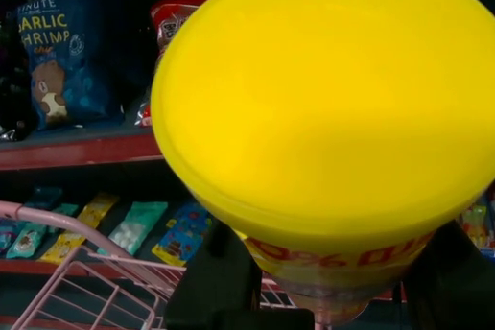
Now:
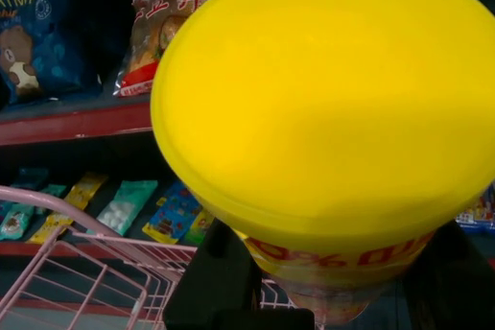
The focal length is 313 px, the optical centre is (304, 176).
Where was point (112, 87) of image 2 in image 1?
[134, 117]
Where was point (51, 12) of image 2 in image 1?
[83, 49]
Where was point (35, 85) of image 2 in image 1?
[64, 114]
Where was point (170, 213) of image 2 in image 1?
[179, 235]
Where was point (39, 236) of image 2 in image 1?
[50, 255]
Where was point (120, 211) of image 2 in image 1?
[130, 232]
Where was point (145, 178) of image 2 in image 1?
[155, 200]
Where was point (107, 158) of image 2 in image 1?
[120, 179]
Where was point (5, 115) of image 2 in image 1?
[33, 140]
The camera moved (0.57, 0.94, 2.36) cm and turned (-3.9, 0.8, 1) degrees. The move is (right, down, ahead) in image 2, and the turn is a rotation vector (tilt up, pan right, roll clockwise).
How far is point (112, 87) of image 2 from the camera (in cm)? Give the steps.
Same point in image 1: (134, 117)
Lens distortion: small
With the camera's turn undone = (134, 117) rotated by (3.9, -0.8, -1) degrees = (124, 97)
Disparity in x = 124 - 112 = 12 px
Pixels from centre = 124 - 304 = -180 px
Depth = (focal length * move right - pixels from centre * move ahead) / disparity = (313 * 0.57 - (-180) * 2.36) / 12 = (178.41 - (-424.8)) / 12 = 603.21 / 12 = 50.3 cm
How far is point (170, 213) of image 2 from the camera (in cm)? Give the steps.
Same point in image 1: (179, 235)
Lens distortion: small
With the camera's turn undone = (179, 235) rotated by (3.9, -0.8, -1) degrees = (176, 216)
Disparity in x = 176 - 170 = 6 px, too small to triangulate
Depth by eye ≈ 79.9 cm
